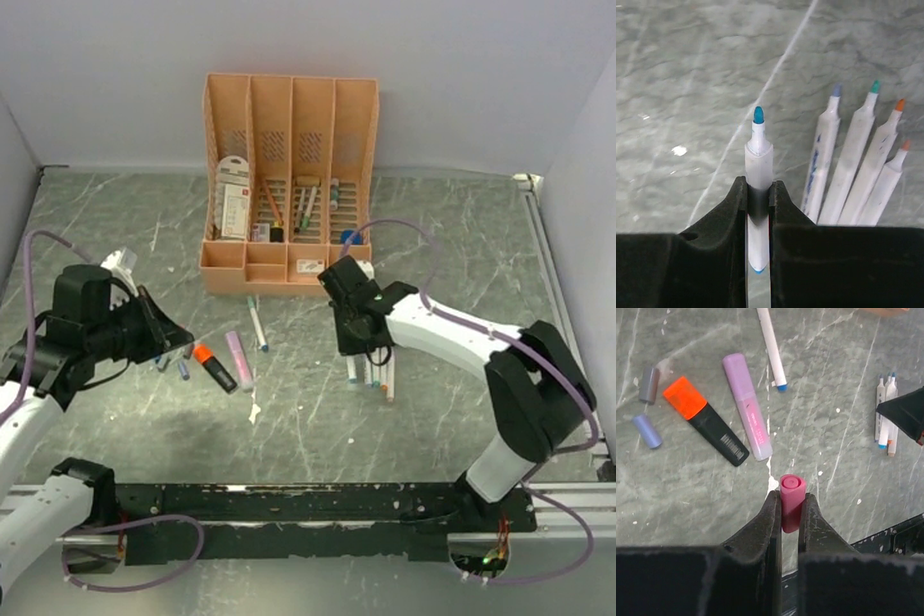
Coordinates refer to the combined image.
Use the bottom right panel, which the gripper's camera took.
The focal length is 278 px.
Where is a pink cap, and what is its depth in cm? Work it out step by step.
Position in the image: (792, 491)
Opposite edges: (793, 474), (793, 531)
Size in the image = 531 - 474 = 57 px
Physical size ~ 2.8 cm
Distance from the camera = focal length * physical size / size in the image = 278 * 2.8 / 57 = 13.7 cm
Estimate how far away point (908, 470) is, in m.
0.550
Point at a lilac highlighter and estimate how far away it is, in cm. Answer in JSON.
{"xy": [747, 407], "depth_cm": 29.8}
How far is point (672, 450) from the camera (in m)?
0.272
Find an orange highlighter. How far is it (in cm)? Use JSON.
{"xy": [704, 423], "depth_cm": 27.2}
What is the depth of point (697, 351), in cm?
27.2
